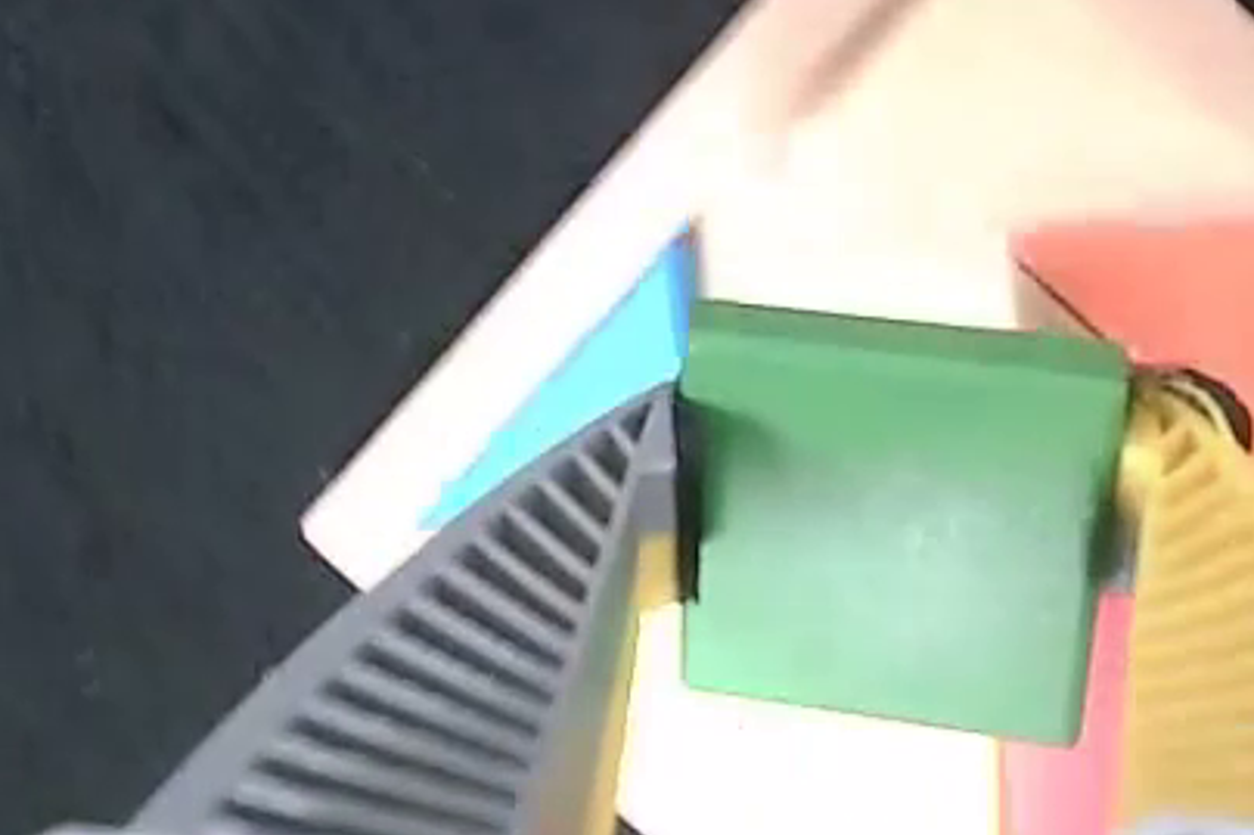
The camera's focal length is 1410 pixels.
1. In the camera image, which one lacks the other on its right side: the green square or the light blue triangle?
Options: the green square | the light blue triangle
the green square
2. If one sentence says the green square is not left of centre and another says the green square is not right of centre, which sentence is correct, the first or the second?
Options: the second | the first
the first
